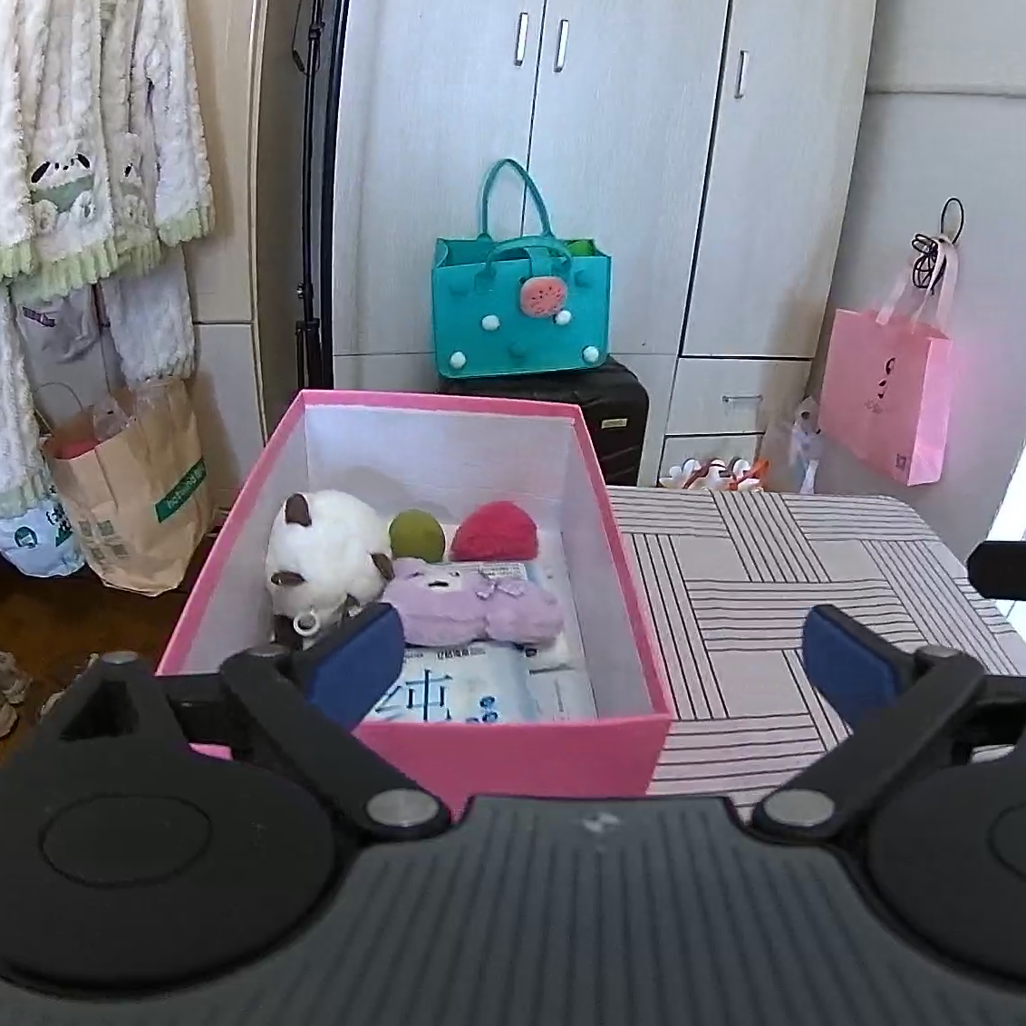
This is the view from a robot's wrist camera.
In the comparison between the purple plush and the pink paper bag at pixel (892, 368), the closer to the camera is the purple plush.
The distance from the camera to the black suitcase is 45.3 inches.
Measured along its longest side, the purple plush is about 3.9 inches.
